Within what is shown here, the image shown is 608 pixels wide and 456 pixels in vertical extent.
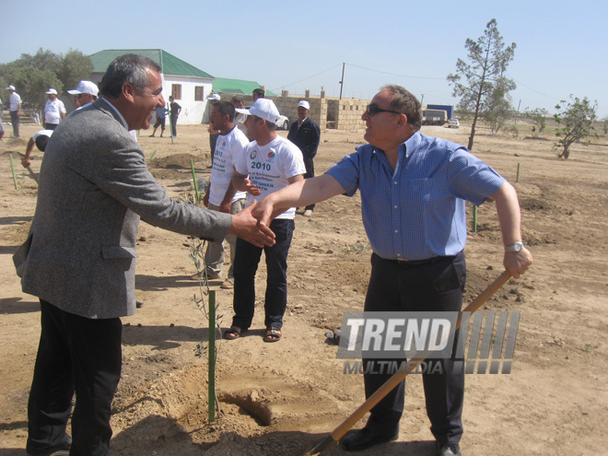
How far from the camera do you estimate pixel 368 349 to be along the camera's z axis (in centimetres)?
356

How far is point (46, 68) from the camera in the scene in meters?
39.0

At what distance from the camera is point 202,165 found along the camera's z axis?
16.0 meters

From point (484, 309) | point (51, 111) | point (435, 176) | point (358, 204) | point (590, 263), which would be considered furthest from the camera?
point (51, 111)

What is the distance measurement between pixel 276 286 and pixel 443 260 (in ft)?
7.15

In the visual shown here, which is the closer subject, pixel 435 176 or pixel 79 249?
pixel 79 249

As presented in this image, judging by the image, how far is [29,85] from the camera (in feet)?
105

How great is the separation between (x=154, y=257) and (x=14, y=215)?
145 inches

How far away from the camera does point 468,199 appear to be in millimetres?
2887

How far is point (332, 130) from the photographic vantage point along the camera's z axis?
3506 cm

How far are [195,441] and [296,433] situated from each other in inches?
25.1

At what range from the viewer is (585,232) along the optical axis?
929 centimetres

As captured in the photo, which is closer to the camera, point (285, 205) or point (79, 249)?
point (79, 249)

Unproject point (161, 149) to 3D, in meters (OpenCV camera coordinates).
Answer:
(-5.33, -2.93, 20.09)

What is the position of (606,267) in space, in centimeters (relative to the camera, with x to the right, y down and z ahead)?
(420, 55, 743)

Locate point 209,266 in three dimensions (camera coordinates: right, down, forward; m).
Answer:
(-1.12, 0.46, 6.34)

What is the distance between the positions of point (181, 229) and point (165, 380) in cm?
167

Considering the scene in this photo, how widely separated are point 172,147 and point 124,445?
61.0 ft

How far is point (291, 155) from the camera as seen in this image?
15.3ft

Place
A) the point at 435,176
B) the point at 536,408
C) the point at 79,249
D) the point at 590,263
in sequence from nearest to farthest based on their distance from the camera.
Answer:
the point at 79,249 < the point at 435,176 < the point at 536,408 < the point at 590,263

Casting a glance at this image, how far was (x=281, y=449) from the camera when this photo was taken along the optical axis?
3.29 metres

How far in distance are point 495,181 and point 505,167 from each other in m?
17.2

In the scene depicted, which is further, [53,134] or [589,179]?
[589,179]
